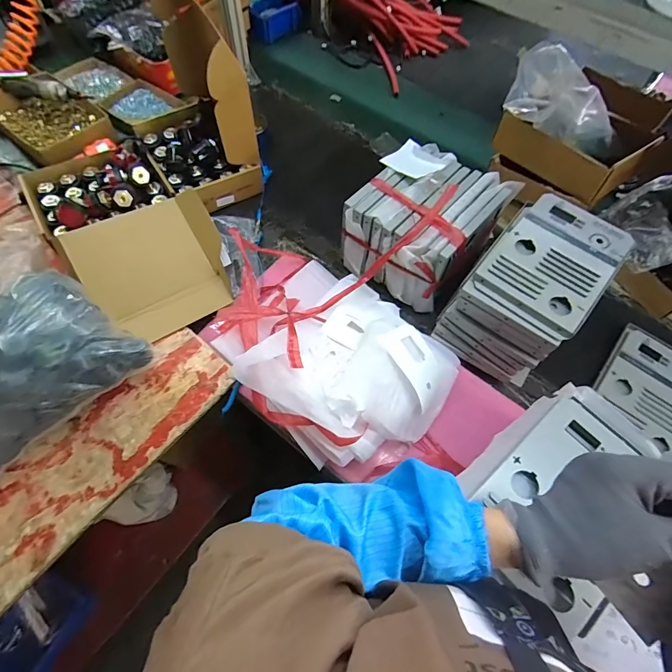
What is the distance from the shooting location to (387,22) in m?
1.183

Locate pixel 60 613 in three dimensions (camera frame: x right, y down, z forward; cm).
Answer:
(-63.6, 64.1, 89.9)

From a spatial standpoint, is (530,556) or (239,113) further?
(239,113)

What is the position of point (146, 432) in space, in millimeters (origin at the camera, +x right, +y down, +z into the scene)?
(-306, 155, 627)

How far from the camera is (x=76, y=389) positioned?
1.890ft

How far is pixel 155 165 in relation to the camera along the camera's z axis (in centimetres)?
81.1

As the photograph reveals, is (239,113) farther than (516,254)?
Yes

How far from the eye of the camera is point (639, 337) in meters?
0.733

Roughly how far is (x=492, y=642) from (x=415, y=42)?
145.6 centimetres

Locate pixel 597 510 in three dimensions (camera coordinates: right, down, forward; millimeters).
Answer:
(176, 117, 262)

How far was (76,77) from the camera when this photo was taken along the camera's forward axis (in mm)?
1050

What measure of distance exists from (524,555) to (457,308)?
41.0 centimetres

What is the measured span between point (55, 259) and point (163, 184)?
257 millimetres

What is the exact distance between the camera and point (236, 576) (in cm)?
21.4

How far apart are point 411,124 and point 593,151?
46.2 centimetres

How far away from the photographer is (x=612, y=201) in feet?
2.999

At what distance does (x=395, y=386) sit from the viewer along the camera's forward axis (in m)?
0.604

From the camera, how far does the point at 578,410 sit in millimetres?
488

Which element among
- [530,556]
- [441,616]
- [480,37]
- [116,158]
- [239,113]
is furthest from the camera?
[480,37]

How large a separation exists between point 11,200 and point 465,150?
1.059 metres

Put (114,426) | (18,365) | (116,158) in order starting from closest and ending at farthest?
(18,365) → (114,426) → (116,158)

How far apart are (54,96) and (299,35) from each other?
2.492 feet
